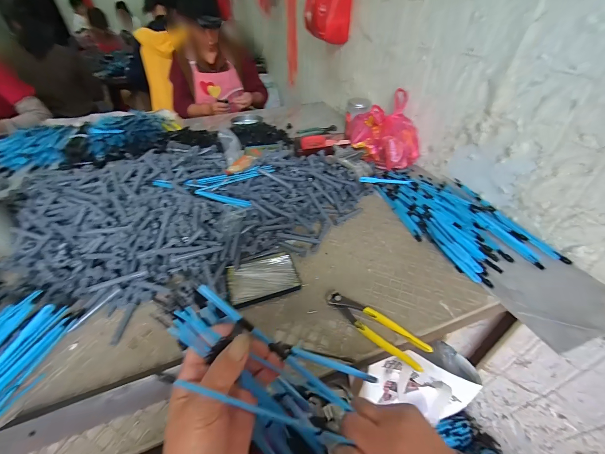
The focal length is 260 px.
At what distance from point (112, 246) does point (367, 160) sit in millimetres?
672

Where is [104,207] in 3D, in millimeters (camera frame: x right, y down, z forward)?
(-427, -43, 569)

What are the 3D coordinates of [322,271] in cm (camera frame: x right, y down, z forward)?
(3.8, 8.5, 51.1)

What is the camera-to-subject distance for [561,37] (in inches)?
17.49

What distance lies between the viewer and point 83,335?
424mm

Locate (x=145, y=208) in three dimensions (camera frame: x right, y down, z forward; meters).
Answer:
(-0.330, -0.040, 0.554)

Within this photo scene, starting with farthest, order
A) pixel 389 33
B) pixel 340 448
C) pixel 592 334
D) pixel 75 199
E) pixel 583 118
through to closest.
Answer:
pixel 389 33 > pixel 75 199 > pixel 583 118 > pixel 592 334 > pixel 340 448

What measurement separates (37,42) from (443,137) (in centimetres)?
206.6

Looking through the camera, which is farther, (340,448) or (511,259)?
(511,259)

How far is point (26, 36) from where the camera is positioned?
1.356 metres

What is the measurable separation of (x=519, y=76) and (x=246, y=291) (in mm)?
666

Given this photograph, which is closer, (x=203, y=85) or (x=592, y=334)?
(x=592, y=334)

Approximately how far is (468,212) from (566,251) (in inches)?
7.01

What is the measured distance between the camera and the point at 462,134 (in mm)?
658

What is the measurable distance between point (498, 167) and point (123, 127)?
111.3cm

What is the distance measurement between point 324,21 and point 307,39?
0.423m

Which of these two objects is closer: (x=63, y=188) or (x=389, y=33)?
(x=63, y=188)

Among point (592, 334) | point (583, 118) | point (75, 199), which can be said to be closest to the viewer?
point (592, 334)

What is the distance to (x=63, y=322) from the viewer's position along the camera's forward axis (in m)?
0.418

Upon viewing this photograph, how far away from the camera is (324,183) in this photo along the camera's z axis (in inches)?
26.89

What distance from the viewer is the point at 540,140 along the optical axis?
0.500 m

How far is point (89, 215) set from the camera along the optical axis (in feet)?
1.844

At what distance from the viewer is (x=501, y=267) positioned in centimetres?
49.5
